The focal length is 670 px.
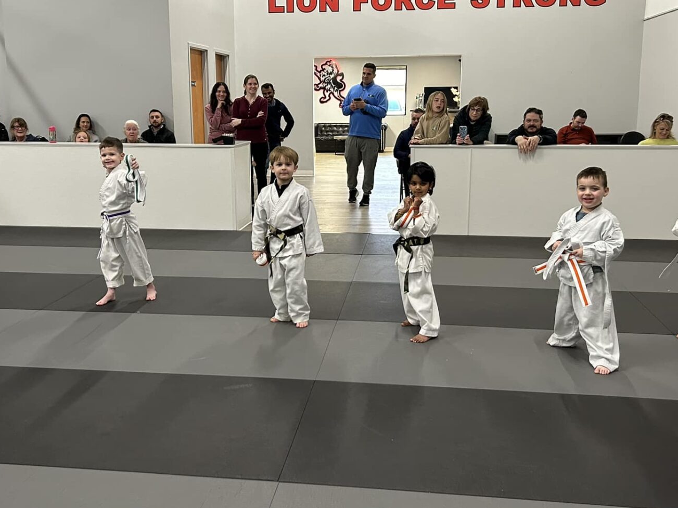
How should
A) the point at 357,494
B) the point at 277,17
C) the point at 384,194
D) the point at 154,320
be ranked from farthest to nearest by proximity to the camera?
1. the point at 277,17
2. the point at 384,194
3. the point at 154,320
4. the point at 357,494

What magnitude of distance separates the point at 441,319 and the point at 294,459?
201 cm

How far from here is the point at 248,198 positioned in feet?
25.7

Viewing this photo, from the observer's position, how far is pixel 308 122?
40.1 ft

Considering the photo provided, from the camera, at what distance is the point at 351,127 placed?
8.70 meters

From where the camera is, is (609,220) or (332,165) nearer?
(609,220)

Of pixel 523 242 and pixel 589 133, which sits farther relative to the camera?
pixel 589 133

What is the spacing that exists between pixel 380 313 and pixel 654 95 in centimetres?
794

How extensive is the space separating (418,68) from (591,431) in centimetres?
1615

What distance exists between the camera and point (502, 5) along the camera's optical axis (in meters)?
11.3

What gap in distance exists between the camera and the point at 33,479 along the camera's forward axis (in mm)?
2620

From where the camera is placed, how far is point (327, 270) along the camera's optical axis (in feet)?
19.0

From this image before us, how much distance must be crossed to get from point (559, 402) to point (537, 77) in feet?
30.2

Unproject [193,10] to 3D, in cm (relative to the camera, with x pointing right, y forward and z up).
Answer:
(-219, 985, 366)

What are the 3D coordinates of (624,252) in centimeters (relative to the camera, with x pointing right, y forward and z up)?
(268, 638, 2)

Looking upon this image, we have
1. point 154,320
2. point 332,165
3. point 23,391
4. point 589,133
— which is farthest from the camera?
point 332,165

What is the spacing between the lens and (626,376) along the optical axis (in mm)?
3632

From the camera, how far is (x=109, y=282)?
4873mm

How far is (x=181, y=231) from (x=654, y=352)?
4.99m

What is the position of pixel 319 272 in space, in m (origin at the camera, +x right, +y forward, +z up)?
(-0.17, 5.75, -0.15)

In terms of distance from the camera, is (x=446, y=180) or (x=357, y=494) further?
(x=446, y=180)

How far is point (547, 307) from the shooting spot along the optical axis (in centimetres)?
481

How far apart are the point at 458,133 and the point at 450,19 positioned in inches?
198
